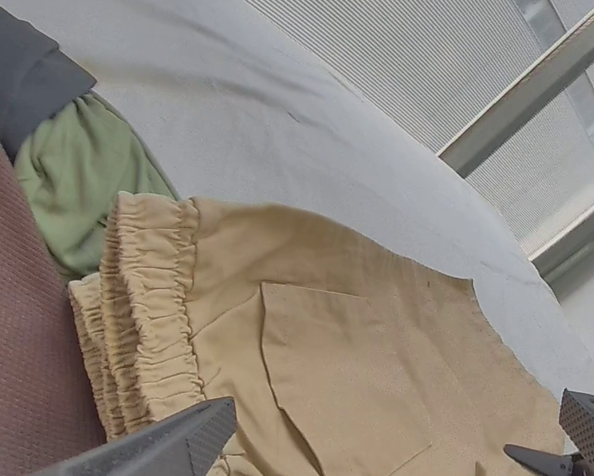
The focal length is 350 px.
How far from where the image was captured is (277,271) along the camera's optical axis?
0.197 meters

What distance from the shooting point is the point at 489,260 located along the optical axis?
726 millimetres

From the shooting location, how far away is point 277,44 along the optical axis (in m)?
0.758

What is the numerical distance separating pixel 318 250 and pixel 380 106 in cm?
114.9

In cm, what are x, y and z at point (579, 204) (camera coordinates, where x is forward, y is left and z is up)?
(154.4, -160.0, 19.2)

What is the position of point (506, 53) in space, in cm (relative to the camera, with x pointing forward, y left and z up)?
(107.1, -77.9, 73.5)

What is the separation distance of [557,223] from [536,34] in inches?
45.40

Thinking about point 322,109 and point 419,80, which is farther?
point 419,80

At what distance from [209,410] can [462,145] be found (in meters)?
1.486

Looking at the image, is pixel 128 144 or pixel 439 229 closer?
pixel 128 144

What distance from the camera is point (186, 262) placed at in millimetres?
143

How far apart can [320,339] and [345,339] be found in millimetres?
27

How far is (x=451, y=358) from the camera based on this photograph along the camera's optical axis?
0.329 meters

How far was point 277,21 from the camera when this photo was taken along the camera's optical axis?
1005mm

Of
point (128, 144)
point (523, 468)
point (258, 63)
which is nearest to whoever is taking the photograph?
point (128, 144)

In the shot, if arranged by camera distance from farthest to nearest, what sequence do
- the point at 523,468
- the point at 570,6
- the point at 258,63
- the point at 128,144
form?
the point at 570,6
the point at 258,63
the point at 523,468
the point at 128,144

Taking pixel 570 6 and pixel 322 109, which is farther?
pixel 570 6

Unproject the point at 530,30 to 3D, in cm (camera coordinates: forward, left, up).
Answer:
(99.6, -85.5, 82.1)

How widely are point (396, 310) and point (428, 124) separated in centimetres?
120.0

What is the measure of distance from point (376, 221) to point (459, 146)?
3.656 feet

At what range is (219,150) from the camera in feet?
1.049

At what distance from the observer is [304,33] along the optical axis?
1033mm

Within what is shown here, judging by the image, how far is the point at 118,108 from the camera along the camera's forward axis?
0.856 ft
